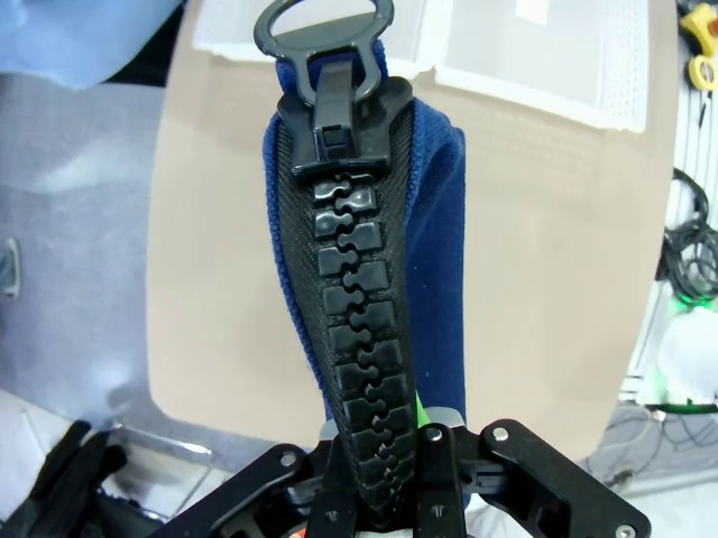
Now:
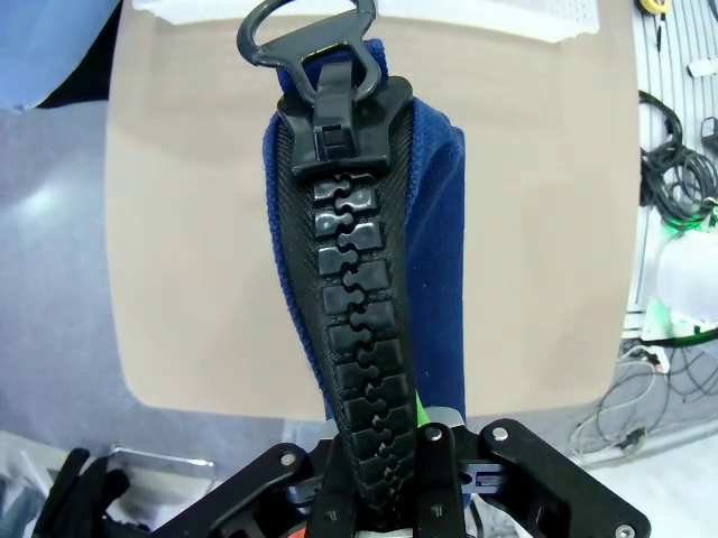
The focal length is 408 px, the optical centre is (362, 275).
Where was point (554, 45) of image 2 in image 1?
[600, 131]
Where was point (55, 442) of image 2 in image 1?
[58, 410]
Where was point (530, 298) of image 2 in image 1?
[536, 367]
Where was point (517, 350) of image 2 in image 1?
[518, 410]
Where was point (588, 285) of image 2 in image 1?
[592, 359]
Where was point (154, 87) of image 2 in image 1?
[208, 125]
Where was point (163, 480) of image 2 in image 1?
[160, 460]
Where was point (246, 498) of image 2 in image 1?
on the gripper
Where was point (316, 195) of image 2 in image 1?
moved
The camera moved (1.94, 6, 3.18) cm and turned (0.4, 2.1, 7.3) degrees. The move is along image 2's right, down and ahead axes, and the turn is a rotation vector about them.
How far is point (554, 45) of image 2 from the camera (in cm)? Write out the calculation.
Same point in image 1: (600, 131)
Lens distortion: too large to triangulate
Depth ≈ 35.7 cm
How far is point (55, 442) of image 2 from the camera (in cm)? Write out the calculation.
Same point in image 1: (58, 410)
Lens distortion: too large to triangulate
Depth ≈ 143.2 cm
